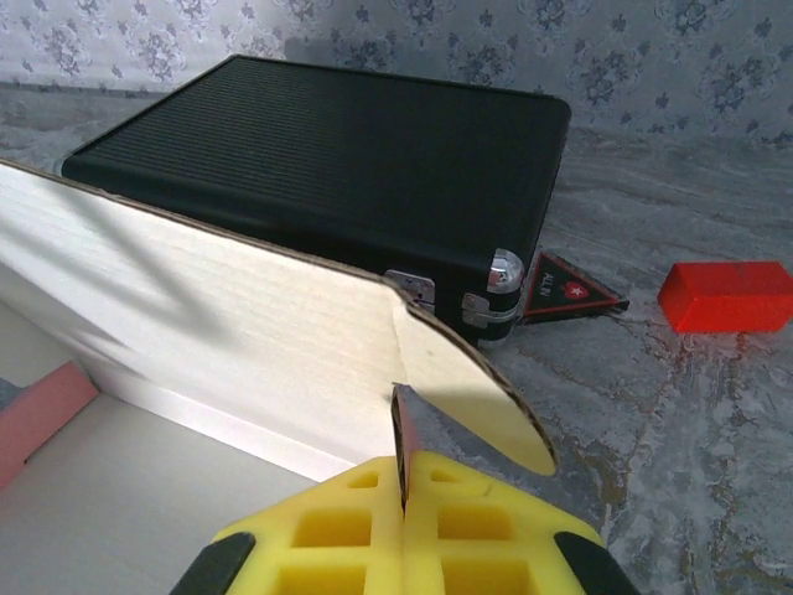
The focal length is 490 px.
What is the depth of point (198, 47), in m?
0.505
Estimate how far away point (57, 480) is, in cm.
21.9
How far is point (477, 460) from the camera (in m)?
0.225
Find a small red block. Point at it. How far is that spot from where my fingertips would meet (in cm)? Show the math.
Where the fingertips would meet: pixel (403, 481), depth: about 9.3 cm
Small red block: pixel (706, 296), depth: about 25.7 cm
Forward = object depth - fingertip depth = 25.7 - 9.3 = 16.4 cm
Right of the fingertips: about 16.4 cm
Down from the fingertips: about -3.6 cm
Distance = sqrt(forward^2 + right^2 + down^2) = sqrt(16.4^2 + 16.4^2 + (-3.6)^2) = 23.5 cm
